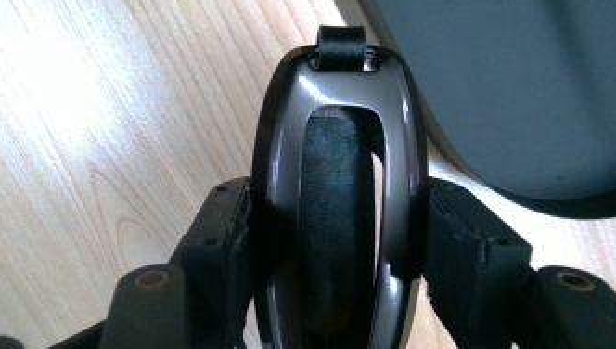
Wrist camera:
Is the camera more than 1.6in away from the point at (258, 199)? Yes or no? Yes
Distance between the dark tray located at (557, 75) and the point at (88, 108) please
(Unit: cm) Around 22.2cm, point to point.
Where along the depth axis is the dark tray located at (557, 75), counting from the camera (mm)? The dark tray located at (557, 75) sits about 188mm away.
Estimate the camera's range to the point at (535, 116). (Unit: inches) 7.5in, roughly.
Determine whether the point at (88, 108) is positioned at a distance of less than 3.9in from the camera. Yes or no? No
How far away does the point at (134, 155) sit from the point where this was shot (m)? I'd estimate 0.198m.
